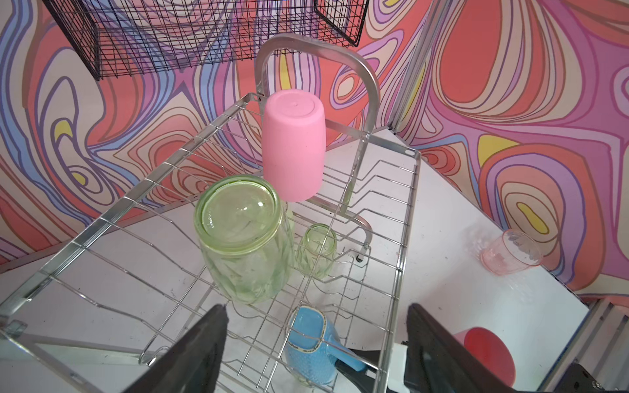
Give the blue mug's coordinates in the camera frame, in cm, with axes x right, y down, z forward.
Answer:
(-0.6, 18.6, 27.0)
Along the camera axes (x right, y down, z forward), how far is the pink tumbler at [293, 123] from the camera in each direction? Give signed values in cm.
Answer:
(-2.1, -6.1, 20.6)
